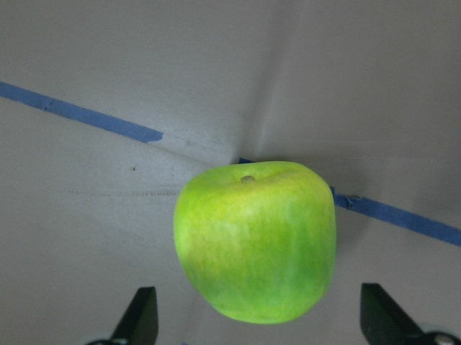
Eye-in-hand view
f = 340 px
Question: How far left/right, up/down and in/out from the fingertips is the apple located at (x=255, y=241) in mm? A rough figure will do.
Answer: left 2, up 31, back 18

